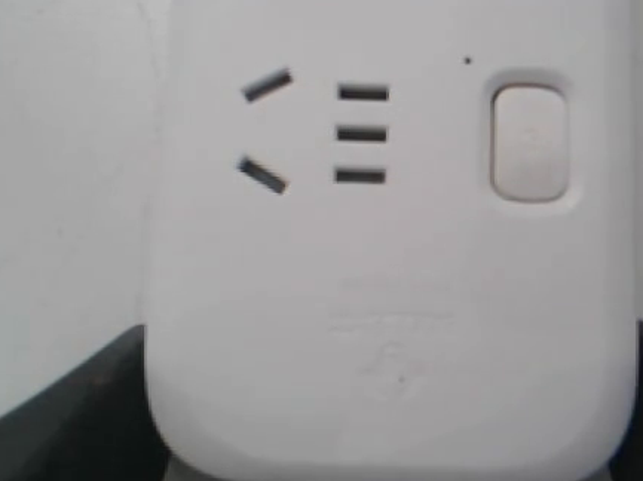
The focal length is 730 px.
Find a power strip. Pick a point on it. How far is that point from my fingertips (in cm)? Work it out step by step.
Where the fingertips would meet: at (393, 405), depth ≈ 12.0 cm
Power strip: at (386, 273), depth ≈ 10.2 cm
Ahead = object depth - fingertip depth = 10.2 - 12.0 = -1.8 cm
Right of the fingertips ≈ -0.1 cm
Down from the fingertips ≈ -2.3 cm
Total distance = √(ahead² + right² + down²) = √((-1.8)² + (-0.1)² + (-2.3)²) = 2.9 cm
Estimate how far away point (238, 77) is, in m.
0.108
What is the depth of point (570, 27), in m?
0.109
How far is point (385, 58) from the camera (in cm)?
10.6
